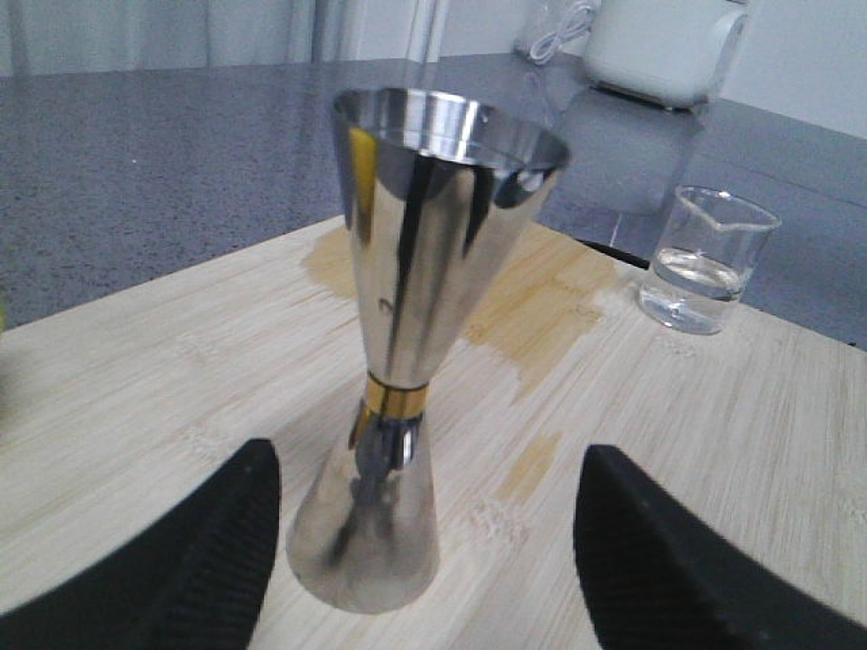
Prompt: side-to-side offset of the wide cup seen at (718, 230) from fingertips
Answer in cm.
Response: right: 13.3

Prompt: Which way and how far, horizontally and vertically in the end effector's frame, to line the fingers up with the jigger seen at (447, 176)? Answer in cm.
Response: right: 0.3 and up: 5.1

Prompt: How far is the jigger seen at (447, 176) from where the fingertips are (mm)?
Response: 54

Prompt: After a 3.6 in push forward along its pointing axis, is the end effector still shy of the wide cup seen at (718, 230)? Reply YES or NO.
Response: YES

